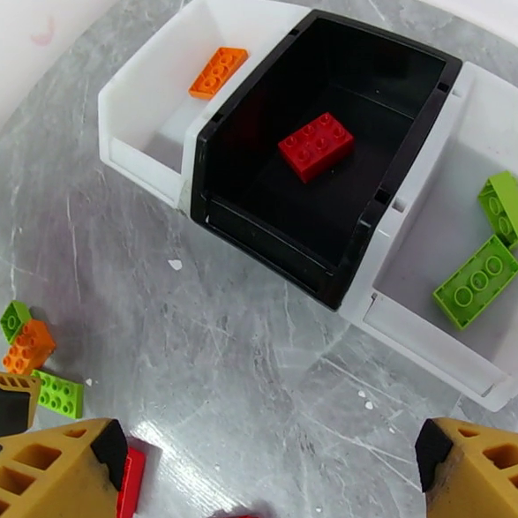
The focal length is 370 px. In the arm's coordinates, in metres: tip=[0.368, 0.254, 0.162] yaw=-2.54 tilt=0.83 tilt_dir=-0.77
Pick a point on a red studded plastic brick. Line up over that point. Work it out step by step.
Red studded plastic brick: pixel (315, 146)
Where the gripper would land: (321, 406)
Offset right in the image ~ 0.007 m
Offset up in the image ~ 0.176 m
Image right, in the arm's axes = (cos(yaw), sin(yaw)) = (cos(-2.54), sin(-2.54)) = (-0.824, -0.566)
Image up, in the arm's axes = (-sin(yaw), cos(yaw)) = (0.566, -0.824)
Move = offset right * image right + offset up * image up = 0.007 * (-0.824, -0.566) + 0.176 * (0.566, -0.824) = (0.094, -0.149) m
New position = tip + move = (0.368, 0.254) + (0.094, -0.149) = (0.462, 0.105) m
Distance to move = sqrt(0.094**2 + (-0.149)**2) = 0.176 m
Already lined up (within 0.02 m)? 0.176 >= 0.02, so no
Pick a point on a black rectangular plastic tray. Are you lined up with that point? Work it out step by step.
Black rectangular plastic tray: pixel (259, 231)
Where the gripper would land: (321, 406)
Offset right in the image ~ -0.031 m
Offset up in the image ~ 0.107 m
Image right, in the arm's axes = (cos(yaw), sin(yaw)) = (cos(-2.54), sin(-2.54)) = (-0.824, -0.566)
Image up, in the arm's axes = (-sin(yaw), cos(yaw)) = (0.566, -0.824)
Move = offset right * image right + offset up * image up = -0.031 * (-0.824, -0.566) + 0.107 * (0.566, -0.824) = (0.086, -0.071) m
New position = tip + move = (0.368, 0.254) + (0.086, -0.071) = (0.454, 0.183) m
Distance to move = sqrt(0.086**2 + (-0.071)**2) = 0.112 m
Lined up (within 0.02 m)? 0.112 >= 0.02, so no
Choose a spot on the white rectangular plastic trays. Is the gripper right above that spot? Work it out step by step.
White rectangular plastic trays: pixel (138, 162)
Where the gripper would land: (321, 406)
Offset right in the image ~ -0.129 m
Offset up in the image ~ 0.178 m
Image right, in the arm's axes = (cos(yaw), sin(yaw)) = (cos(-2.54), sin(-2.54)) = (-0.824, -0.566)
Image up, in the arm's axes = (-sin(yaw), cos(yaw)) = (0.566, -0.824)
Move = offset right * image right + offset up * image up = -0.129 * (-0.824, -0.566) + 0.178 * (0.566, -0.824) = (0.207, -0.074) m
New position = tip + move = (0.368, 0.254) + (0.207, -0.074) = (0.575, 0.180) m
Distance to move = sqrt(0.207**2 + (-0.074)**2) = 0.220 m
Lined up (within 0.02 m)? 0.220 >= 0.02, so no
